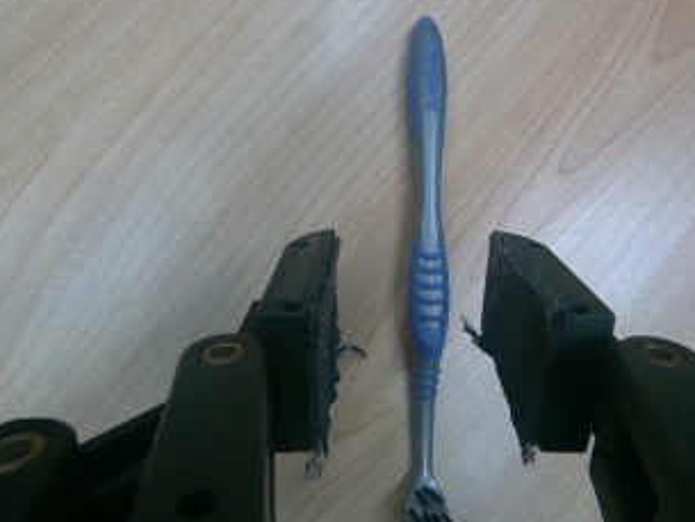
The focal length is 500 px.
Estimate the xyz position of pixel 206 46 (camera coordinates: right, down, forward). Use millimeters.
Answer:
(-49, -74, 172)

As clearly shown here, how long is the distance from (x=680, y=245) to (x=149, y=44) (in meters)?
0.197

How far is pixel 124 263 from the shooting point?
6.37 inches

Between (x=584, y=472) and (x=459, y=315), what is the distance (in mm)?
65

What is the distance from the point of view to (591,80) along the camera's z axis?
174 millimetres

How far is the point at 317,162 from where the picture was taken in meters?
0.167

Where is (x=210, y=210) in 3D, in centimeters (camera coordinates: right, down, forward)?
(-4.5, -1.6, 16.5)

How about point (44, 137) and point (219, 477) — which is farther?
point (44, 137)

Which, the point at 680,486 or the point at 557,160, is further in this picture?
the point at 557,160

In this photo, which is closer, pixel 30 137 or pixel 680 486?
pixel 680 486

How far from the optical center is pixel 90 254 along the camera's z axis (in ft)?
0.531

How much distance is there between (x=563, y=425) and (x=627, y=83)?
0.487 ft

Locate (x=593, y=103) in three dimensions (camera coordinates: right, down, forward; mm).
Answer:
(88, -56, 173)

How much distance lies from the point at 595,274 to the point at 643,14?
3.97 inches

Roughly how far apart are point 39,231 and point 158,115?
0.175 feet

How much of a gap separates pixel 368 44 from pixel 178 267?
10.1 centimetres

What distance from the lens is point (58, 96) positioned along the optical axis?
0.169 m

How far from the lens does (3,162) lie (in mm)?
165

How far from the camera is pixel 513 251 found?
3.73 inches

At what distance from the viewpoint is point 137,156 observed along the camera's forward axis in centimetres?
16.6

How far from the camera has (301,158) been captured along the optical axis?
0.168m
